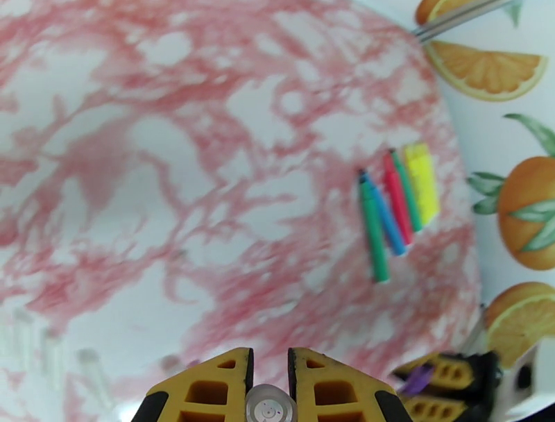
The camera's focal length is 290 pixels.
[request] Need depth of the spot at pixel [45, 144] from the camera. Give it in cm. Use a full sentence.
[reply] Judging by eye, the spot at pixel [45, 144] is 15.6 centimetres from the camera.
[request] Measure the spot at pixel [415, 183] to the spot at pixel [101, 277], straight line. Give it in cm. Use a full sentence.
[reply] The estimated distance from the spot at pixel [101, 277] to the spot at pixel [415, 183] is 38.9 centimetres.
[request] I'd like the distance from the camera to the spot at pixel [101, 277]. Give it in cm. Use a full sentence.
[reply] Measured from the camera, the spot at pixel [101, 277] is 17.2 centimetres away.
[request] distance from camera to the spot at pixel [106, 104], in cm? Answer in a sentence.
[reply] The distance from the camera to the spot at pixel [106, 104] comes out to 18.4 centimetres.
